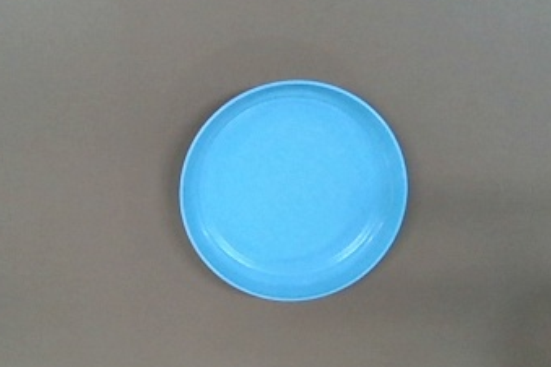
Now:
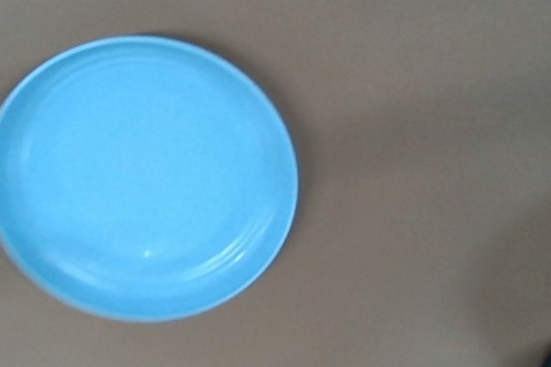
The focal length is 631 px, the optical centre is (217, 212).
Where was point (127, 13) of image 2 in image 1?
[312, 70]
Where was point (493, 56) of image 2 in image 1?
[550, 154]
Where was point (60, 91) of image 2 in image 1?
[252, 111]
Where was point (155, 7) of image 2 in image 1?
[332, 70]
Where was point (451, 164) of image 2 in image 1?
[508, 228]
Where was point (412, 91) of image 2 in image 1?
[490, 167]
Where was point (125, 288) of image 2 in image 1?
[250, 272]
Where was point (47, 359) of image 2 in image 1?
[166, 323]
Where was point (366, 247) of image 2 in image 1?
[434, 280]
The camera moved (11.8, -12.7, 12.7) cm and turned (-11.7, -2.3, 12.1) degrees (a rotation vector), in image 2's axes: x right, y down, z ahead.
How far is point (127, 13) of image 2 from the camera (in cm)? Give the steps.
Match in image 1: (312, 70)
Lens distortion: small
Corrected for the turn = (312, 70) rotated by (11.7, 2.3, -12.1) degrees = (297, -96)
Disparity in x = 297 - 127 = 170 px
Pixels from centre = 297 - 217 = 80 px
Depth = (focal length * move right - pixels from centre * move ahead) / disparity = (631 * 11.8 - 80 * 12.7) / 170 = (7445.8 - 1016) / 170 = 6429.8 / 170 = 37.8 cm
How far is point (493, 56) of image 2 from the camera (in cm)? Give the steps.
Match in image 1: (550, 154)
Lens distortion: small
Corrected for the turn = (550, 154) rotated by (11.7, 2.3, -12.1) degrees = (567, -61)
Disparity in y = -61 - 56 = -117 px
Pixels from centre = -61 - 212 = -273 px
Depth = (focal length * move down - pixels from centre * move ahead) / disparity = (631 * (-12.7) - (-273) * 12.7) / (-117) = (-8013.7 - (-3467.1)) / (-117) = -4546.6 / (-117) = 38.9 cm
